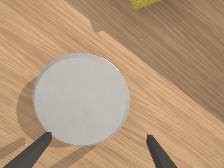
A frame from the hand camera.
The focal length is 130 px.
Operator: How far does pixel (159, 1) sit from the can at pixel (81, 99)? (in inches) Digits only.
Robot: 4.7
Operator: I want to know how far the can at pixel (81, 99) is from the camera. (in inches) Digits only.
Robot: 4.3
Operator: Give me the depth of pixel (209, 159). (in inches) Digits only.
Robot: 6.3
Operator: Estimate the camera's range to pixel (159, 1). (in inches) Digits only.
Robot: 5.0
Operator: Estimate the distance from the camera to pixel (159, 100). (in inches) Digits only.
Robot: 5.7
Operator: From where the camera stands, is pixel (3, 147) or pixel (66, 76) closer?
Robot: pixel (66, 76)
Operator: From the camera's point of view, how much farther is pixel (132, 83) than pixel (64, 137)? (in inches) Digits only.
Robot: 1.1
